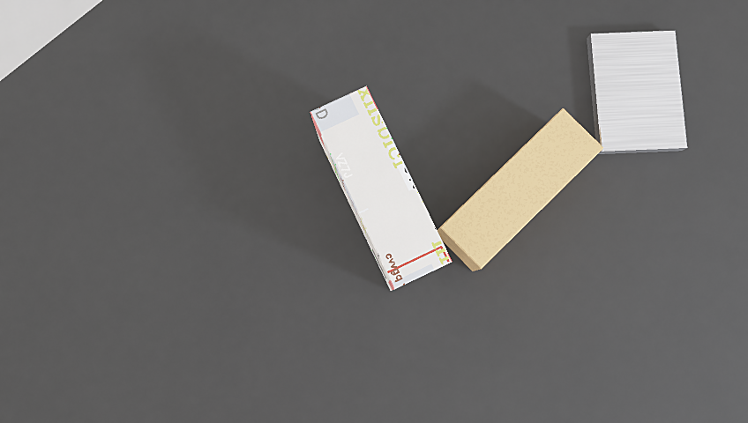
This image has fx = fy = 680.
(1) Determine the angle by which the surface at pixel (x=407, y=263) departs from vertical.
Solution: 90°
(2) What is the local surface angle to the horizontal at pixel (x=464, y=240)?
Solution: 0°
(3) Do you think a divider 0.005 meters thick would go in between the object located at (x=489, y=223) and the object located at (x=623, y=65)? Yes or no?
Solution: yes
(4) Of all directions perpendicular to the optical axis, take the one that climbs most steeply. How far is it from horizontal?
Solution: 7°
